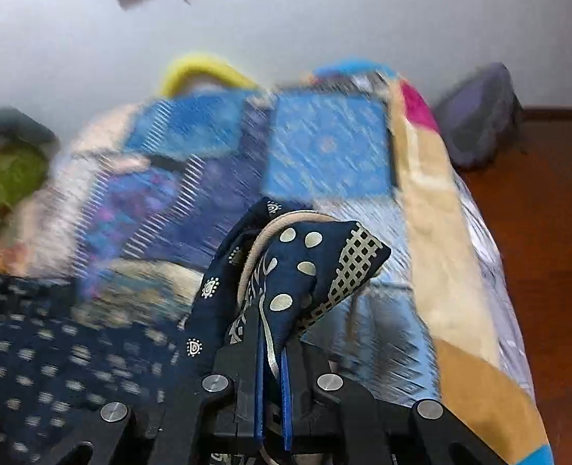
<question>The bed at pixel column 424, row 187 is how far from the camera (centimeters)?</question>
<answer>The bed at pixel column 424, row 187 sits about 46.9 centimeters away.</answer>
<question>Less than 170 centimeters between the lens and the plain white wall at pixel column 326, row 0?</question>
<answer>yes</answer>
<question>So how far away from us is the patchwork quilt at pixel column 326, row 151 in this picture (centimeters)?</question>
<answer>Its depth is about 51.2 centimeters.</answer>
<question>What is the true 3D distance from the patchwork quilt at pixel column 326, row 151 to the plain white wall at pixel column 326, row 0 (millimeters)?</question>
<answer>That's roughly 887 millimeters.</answer>
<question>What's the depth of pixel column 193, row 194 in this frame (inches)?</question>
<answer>Roughly 19.4 inches.</answer>
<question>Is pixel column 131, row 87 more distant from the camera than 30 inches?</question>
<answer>yes</answer>
